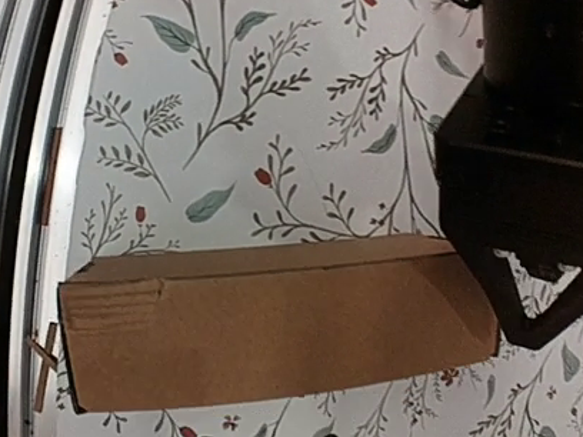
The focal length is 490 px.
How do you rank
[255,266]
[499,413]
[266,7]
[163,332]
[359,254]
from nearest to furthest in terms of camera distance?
[163,332] → [255,266] → [359,254] → [266,7] → [499,413]

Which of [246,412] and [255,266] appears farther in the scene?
[246,412]

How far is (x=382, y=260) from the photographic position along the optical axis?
185 millimetres

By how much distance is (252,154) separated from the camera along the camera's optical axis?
0.267 metres

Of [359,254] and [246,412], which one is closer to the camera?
[359,254]

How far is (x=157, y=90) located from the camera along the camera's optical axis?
0.837ft

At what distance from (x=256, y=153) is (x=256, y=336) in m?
0.124

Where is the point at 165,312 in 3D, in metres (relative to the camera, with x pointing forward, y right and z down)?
(0.163, -0.043, 0.033)

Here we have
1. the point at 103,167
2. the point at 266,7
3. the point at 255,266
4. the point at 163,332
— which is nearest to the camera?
the point at 163,332

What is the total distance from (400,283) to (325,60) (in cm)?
15.1

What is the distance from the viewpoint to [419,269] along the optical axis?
0.612ft

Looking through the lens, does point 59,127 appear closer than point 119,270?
No

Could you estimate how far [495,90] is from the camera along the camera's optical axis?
13.5 centimetres

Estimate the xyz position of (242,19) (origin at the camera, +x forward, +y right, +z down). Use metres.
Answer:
(0.266, -0.028, -0.115)

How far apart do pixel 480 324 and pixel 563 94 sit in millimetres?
111

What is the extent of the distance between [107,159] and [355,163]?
0.140m

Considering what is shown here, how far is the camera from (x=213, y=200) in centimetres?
26.3

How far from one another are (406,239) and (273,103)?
10.5cm

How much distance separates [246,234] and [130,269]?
88 mm

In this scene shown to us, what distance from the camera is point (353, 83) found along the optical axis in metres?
0.282

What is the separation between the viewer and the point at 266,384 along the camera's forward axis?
175 mm

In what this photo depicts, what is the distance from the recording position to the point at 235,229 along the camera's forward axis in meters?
0.265

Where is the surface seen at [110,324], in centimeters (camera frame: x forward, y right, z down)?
(15.9, -6.2, 3.7)
